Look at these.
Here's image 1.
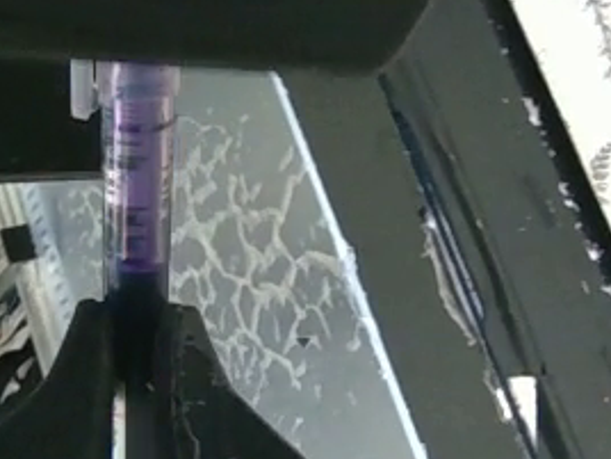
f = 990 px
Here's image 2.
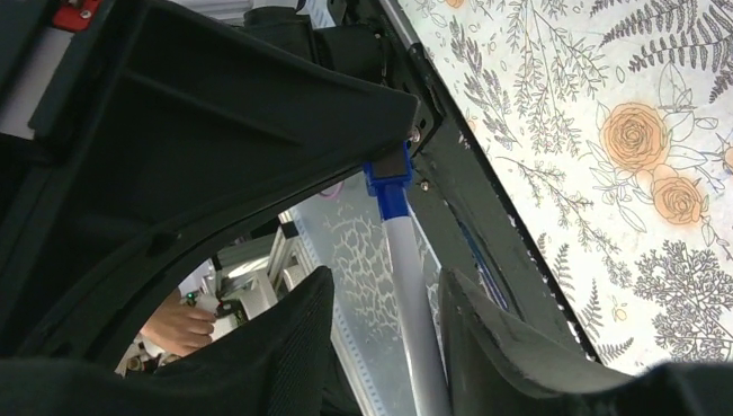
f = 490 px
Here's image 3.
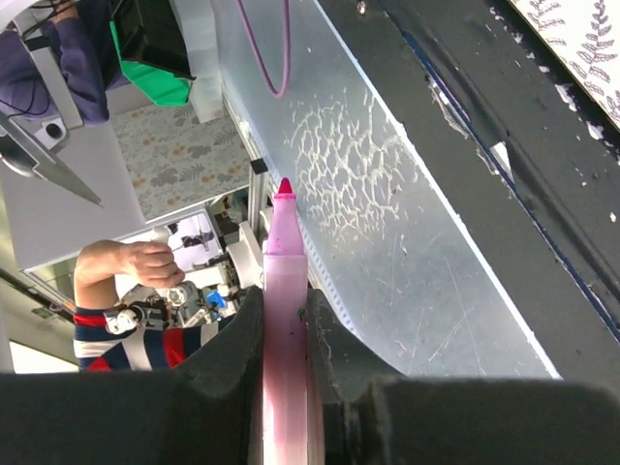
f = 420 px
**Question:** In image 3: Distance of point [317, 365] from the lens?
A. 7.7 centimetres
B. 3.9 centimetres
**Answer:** A

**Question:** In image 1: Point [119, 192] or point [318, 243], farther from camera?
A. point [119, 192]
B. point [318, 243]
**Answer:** B

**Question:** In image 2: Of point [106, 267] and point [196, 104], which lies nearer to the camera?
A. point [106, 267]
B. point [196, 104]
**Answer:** A

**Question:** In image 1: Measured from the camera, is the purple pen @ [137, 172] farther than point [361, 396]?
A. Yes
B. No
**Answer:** B

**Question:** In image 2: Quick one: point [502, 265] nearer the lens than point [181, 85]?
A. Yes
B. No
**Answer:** B

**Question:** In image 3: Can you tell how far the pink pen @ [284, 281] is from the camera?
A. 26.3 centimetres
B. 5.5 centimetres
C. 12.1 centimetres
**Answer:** C

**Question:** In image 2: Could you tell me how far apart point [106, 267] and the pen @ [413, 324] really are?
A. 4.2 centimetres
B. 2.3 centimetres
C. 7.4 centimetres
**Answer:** C

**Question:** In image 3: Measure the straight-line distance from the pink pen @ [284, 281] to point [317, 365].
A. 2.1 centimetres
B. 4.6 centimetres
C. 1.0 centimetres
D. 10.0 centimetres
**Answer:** B

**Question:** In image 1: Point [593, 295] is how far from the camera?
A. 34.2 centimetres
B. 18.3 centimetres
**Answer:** A

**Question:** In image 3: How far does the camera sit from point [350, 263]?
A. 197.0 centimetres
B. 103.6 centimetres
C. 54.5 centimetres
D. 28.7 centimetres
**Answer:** C

